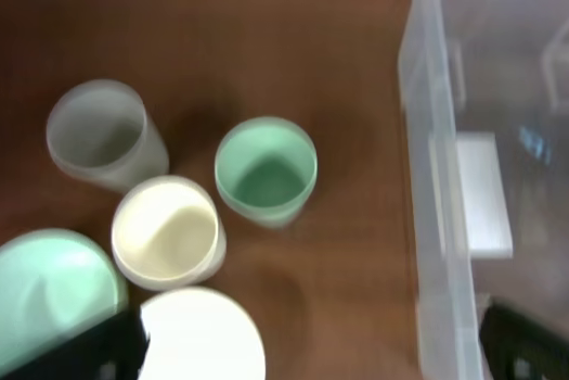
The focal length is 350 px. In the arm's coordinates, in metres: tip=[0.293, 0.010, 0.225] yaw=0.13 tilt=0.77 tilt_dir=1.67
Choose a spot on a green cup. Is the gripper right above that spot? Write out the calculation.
Green cup: at (267, 152)
Where the gripper would land: (307, 313)
Offset right in the image: about -0.040 m
Offset up in the image: about 0.141 m
Image right, in the arm's axes = (cos(yaw), sin(yaw)) = (cos(0.13), sin(0.13)) = (0.992, 0.130)
Image up, in the arm's axes = (-sin(yaw), cos(yaw)) = (-0.130, 0.992)
Move = offset right * image right + offset up * image up = -0.040 * (0.992, 0.130) + 0.141 * (-0.130, 0.992) = (-0.058, 0.135) m
New position = tip + move = (0.293, 0.010) + (-0.058, 0.135) = (0.235, 0.145) m
Distance to move = sqrt((-0.058)^2 + 0.135^2) = 0.147 m
Lined up (within 0.02 m)? 0.147 >= 0.02, so no
